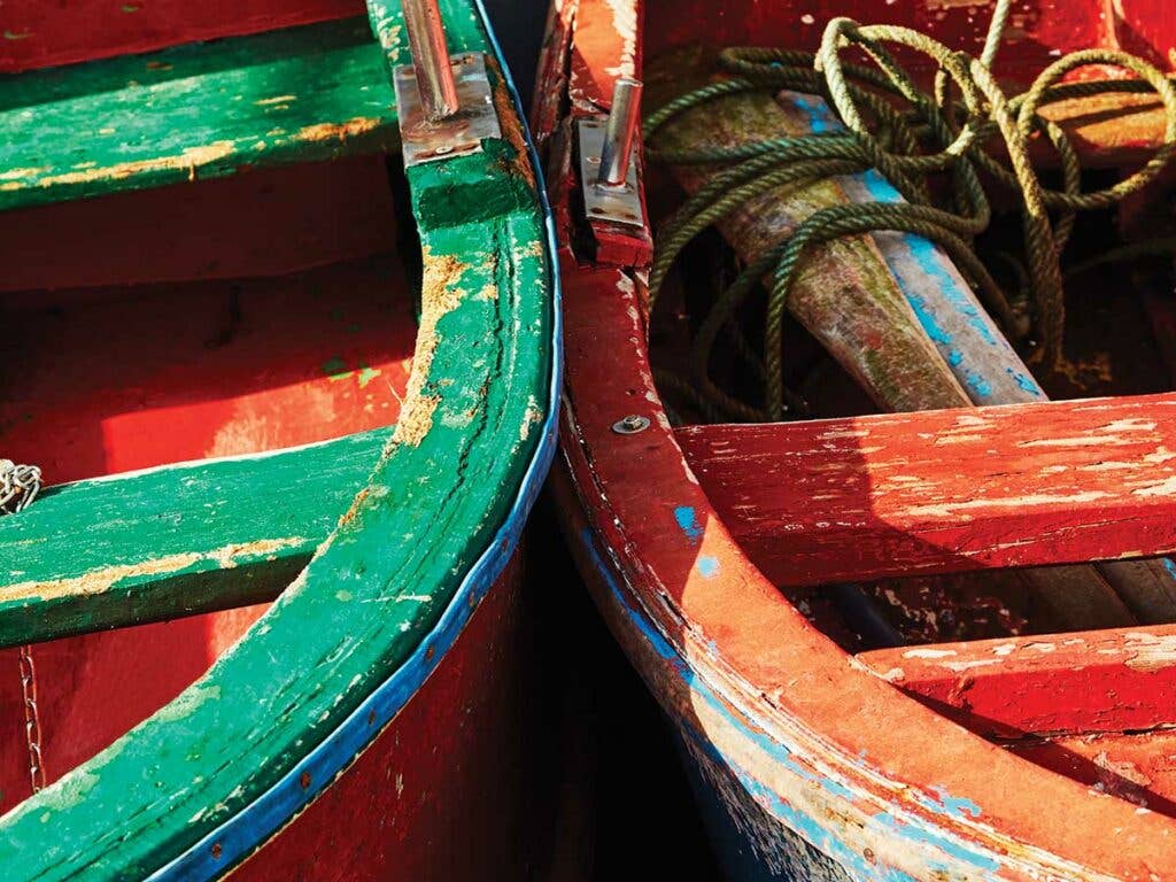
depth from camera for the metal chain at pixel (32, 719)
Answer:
7.6 feet
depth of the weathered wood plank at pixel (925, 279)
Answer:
7.8 feet
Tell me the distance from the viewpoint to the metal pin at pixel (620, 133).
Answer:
6.7 feet
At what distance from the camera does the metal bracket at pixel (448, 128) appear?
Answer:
6.7 feet
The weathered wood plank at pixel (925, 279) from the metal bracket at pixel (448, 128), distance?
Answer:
2.2 feet
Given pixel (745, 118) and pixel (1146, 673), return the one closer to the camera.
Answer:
pixel (1146, 673)
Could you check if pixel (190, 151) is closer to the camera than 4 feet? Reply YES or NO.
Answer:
NO
